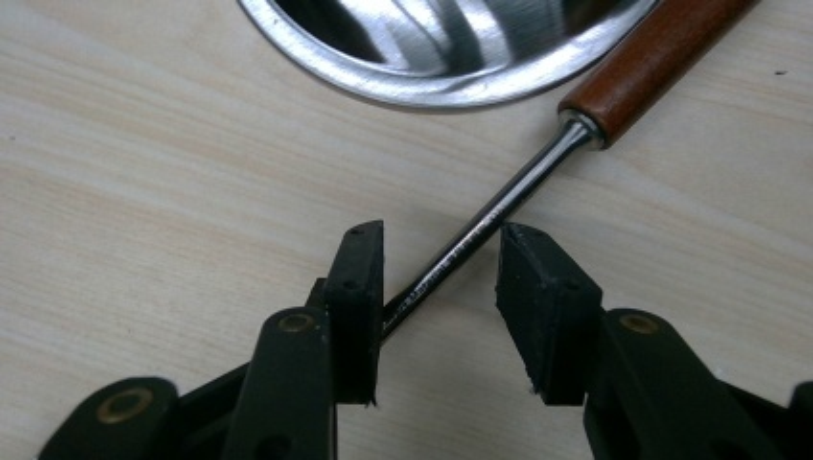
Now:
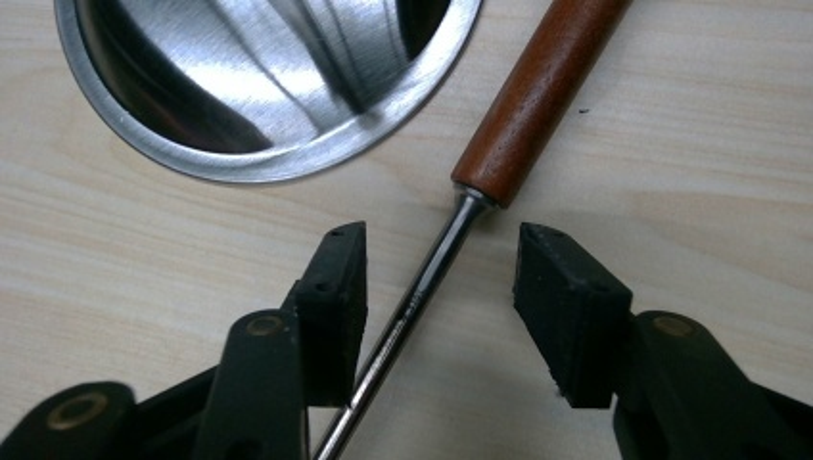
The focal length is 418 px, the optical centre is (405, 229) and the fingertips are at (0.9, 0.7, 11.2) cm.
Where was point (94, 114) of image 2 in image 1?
[238, 9]
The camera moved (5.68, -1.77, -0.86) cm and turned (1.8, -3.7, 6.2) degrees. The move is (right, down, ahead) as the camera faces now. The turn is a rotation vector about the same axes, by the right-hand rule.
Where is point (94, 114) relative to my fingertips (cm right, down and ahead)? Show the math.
In image 1: (238, 9)
Lens distortion: small
Without the rotation = (238, 9) rotated by (-1.8, 3.7, -6.2) degrees = (250, 48)
Disparity in x = 250 − 94 = 156 px
Pixels from centre = 250 − 405 = -155 px
Depth = (focal length × move right − pixels from centre × move ahead) / disparity = (418 × 5.68 − (-155) × (-0.86)) / 156 = (2374.24 − 133.3) / 156 = 2240.94 / 156 = 14.4 cm
Right of the camera = (x − centre x) × depth / focal length = (94 − 405) × 14.4 / 418 = -10.7 cm
Down from the camera = (y − centre y) × depth / focal length = (114 − 229) × 14.4 / 418 = -4.0 cm
From the fingertips = (right, down, depth) − fingertips = (-10.7, -4.0, 14.4) − (0.9, 0.7, 11.2) = (-11.6, -4.7, 3.2) cm
Between the fingers? no
